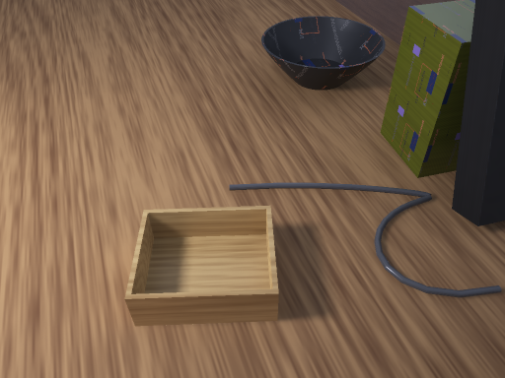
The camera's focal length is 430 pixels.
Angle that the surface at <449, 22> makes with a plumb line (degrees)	90
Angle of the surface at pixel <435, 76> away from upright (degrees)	0
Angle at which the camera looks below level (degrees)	43
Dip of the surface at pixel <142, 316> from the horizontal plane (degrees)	90
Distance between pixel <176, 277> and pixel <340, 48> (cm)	39.5
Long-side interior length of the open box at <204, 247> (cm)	9.3
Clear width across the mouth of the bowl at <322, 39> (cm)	14.4
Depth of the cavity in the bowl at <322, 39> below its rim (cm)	4.3
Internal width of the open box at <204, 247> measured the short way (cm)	7.4
